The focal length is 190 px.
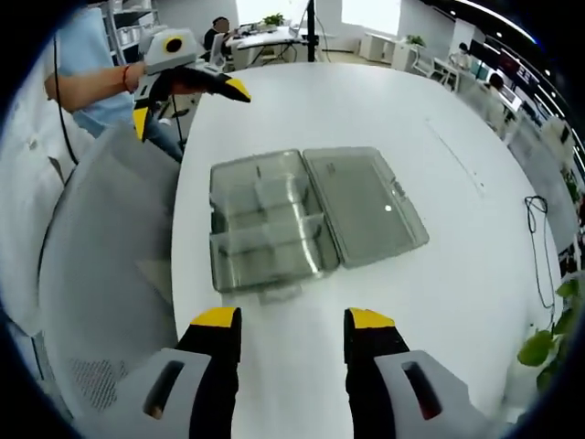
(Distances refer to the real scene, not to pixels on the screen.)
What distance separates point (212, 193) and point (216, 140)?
0.189 m

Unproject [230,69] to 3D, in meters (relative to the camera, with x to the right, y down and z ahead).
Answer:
(-1.000, -2.468, 2.235)

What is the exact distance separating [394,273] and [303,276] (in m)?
0.117

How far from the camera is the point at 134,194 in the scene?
219 millimetres

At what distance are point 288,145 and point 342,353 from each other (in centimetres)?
30.4

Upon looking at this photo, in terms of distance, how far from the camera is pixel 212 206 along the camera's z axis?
7.82 inches

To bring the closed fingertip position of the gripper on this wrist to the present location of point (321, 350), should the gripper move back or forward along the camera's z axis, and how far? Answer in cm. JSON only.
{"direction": "forward", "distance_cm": 3.9}

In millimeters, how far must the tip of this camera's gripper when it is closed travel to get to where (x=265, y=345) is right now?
83

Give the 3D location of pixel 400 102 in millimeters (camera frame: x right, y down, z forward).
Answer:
(308, -346, 412)

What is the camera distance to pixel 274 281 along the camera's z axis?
0.513 ft

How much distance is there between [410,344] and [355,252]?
0.435 feet

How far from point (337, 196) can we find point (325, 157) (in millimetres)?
64

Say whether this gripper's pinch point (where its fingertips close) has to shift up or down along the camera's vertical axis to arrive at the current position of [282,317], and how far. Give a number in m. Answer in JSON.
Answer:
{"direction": "down", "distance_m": 0.035}

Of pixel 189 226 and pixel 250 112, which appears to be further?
pixel 250 112

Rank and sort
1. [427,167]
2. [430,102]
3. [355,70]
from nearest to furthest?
[427,167], [430,102], [355,70]

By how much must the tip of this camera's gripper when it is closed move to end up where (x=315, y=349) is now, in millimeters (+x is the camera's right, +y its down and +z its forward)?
(19, 66, 40)

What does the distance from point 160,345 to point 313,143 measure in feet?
1.210

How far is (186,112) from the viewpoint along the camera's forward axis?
1068 mm

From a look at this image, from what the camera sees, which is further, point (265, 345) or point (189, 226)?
point (189, 226)

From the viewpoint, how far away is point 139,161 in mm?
224

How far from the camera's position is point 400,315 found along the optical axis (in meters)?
0.175

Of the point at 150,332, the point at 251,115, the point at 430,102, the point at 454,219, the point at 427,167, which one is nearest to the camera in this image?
the point at 150,332

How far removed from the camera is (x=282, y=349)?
0.166 metres

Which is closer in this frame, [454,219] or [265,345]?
[265,345]

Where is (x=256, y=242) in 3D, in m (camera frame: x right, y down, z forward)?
(-0.040, 0.021, 0.208)

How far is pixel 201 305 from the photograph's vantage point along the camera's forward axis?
18.7cm

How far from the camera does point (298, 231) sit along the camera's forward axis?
0.211 meters
